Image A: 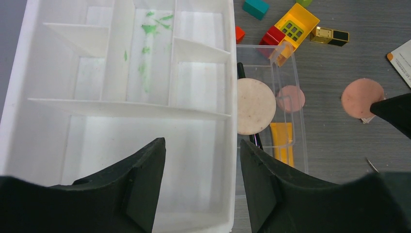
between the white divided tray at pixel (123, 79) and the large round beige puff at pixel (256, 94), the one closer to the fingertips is the white divided tray.
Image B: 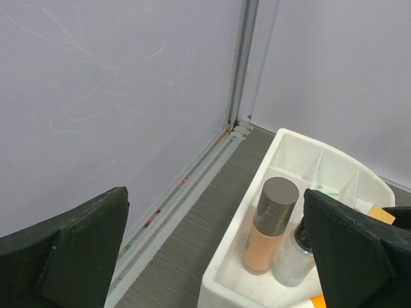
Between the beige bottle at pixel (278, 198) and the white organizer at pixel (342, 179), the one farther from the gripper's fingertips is the white organizer.
